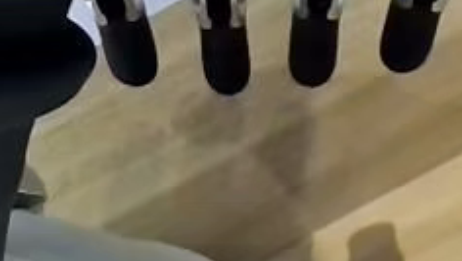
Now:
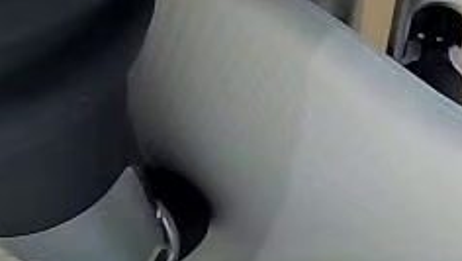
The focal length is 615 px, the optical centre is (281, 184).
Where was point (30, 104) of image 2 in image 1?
on the gripper
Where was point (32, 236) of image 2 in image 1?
on the gripper
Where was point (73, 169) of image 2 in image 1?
on the gripper
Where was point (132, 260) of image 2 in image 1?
on the gripper
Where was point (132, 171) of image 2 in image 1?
on the gripper
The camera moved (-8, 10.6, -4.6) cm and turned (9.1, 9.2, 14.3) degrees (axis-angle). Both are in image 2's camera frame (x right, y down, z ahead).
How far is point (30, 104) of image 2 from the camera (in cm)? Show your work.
Match in image 1: it moves with the camera, so can't triangulate
Estimated depth ≈ 6.3 cm
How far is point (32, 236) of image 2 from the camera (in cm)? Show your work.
Match in image 1: it moves with the camera, so can't triangulate
Estimated depth ≈ 8.2 cm
